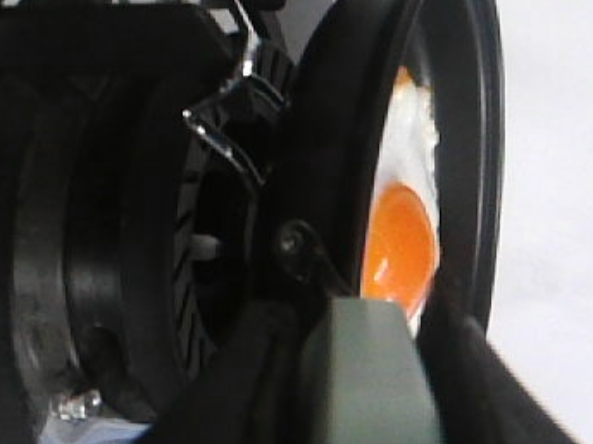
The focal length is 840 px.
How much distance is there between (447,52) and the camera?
0.274m

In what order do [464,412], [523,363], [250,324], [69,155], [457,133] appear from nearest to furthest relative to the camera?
[464,412], [250,324], [69,155], [457,133], [523,363]

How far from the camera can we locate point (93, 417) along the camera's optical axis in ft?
0.713

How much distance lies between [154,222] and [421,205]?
0.089 metres

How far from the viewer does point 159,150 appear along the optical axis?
0.670ft

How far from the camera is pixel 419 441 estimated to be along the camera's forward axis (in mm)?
90

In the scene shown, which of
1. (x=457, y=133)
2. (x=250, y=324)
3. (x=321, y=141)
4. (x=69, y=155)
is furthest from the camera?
(x=457, y=133)

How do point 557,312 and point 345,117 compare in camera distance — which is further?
point 557,312

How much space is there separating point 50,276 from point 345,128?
78mm

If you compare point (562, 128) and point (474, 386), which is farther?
point (562, 128)

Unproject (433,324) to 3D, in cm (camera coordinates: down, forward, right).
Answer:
(1.5, 12.0, 2.0)

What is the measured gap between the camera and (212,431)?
85mm

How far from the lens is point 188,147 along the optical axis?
0.205 m

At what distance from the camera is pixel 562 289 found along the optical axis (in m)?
0.763

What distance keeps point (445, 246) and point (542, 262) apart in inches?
17.59

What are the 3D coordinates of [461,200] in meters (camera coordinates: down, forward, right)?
(-0.008, 0.311, 0.061)

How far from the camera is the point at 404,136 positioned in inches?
9.64

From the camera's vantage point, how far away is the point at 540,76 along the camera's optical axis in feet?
1.768

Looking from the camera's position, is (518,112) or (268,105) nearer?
(268,105)

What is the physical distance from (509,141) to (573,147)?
1.78 inches

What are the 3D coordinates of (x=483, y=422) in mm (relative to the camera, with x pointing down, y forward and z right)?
(21, 88, 20)

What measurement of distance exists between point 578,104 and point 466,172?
28.2cm

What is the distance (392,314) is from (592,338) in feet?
2.555
